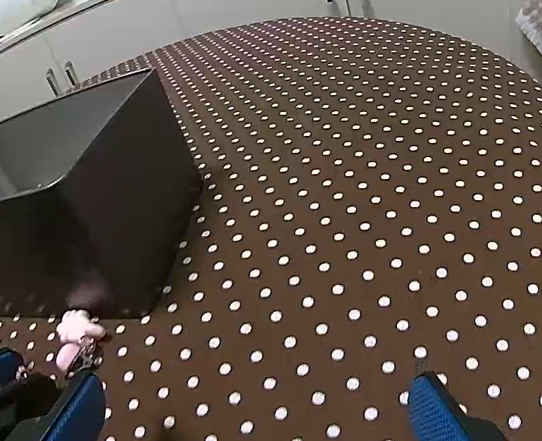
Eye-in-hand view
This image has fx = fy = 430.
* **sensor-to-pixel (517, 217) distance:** 152 millimetres
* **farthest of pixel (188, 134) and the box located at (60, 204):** Pixel (188, 134)
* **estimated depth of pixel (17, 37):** 970 millimetres
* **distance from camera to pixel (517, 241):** 145 millimetres
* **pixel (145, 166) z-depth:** 172 millimetres
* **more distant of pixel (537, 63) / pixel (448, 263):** Pixel (537, 63)
